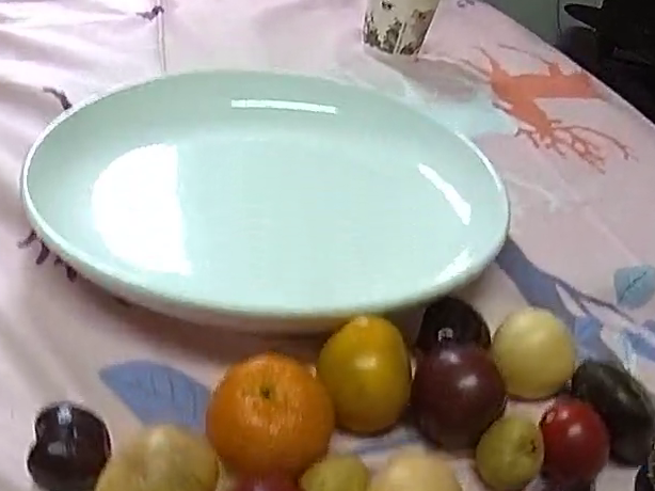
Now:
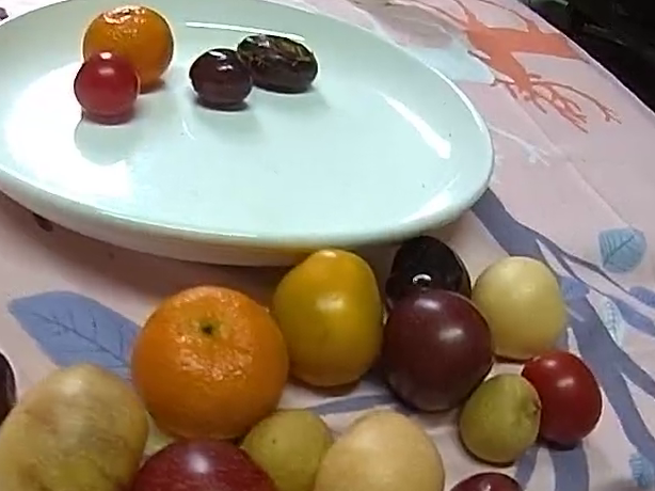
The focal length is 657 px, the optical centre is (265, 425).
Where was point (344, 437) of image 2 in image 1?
[380, 473]
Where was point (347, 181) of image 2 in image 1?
[381, 248]
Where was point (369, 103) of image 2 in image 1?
[399, 171]
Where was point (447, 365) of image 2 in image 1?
[464, 409]
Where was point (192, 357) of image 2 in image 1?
[254, 415]
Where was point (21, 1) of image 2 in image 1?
[79, 84]
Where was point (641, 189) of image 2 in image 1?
out of view
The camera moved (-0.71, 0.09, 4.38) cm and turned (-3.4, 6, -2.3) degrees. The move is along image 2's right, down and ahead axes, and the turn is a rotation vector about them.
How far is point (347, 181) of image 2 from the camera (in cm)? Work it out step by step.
In image 1: (381, 248)
Lens distortion: too large to triangulate
Depth ~ 27.9 cm
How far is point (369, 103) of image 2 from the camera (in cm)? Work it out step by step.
In image 1: (399, 171)
Lens distortion: too large to triangulate
Depth ~ 32.7 cm
